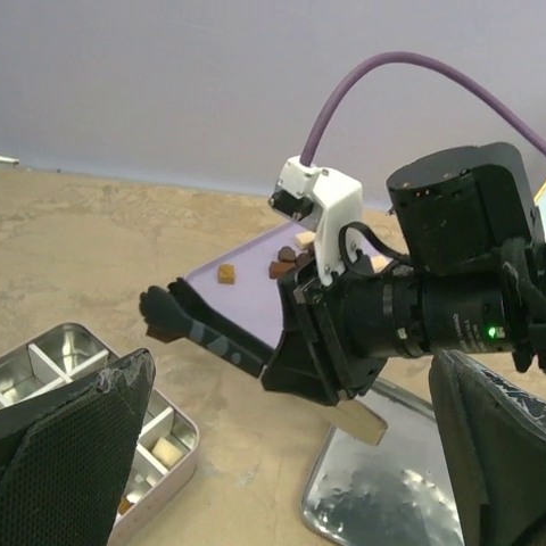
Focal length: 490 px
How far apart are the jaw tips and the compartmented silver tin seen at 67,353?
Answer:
392 mm
